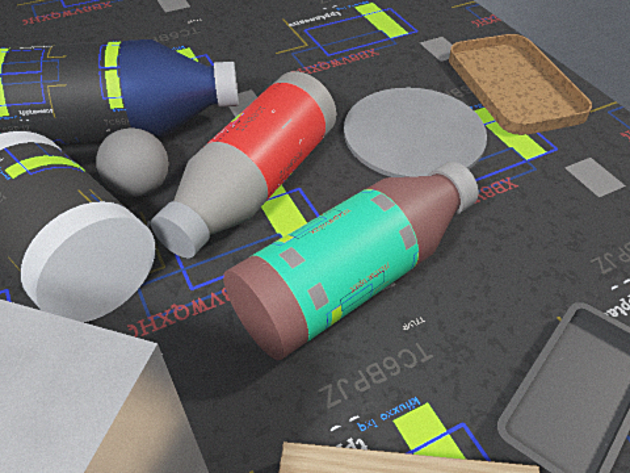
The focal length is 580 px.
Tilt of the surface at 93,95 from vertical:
31°
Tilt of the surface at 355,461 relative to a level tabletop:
0°
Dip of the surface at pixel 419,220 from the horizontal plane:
42°
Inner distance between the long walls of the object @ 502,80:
0.069 m
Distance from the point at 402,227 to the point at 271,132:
0.105 m
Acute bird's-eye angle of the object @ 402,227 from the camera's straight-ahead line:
52°
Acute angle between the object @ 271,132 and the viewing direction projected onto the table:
31°
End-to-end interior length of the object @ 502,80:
0.112 m
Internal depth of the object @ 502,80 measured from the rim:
0.009 m
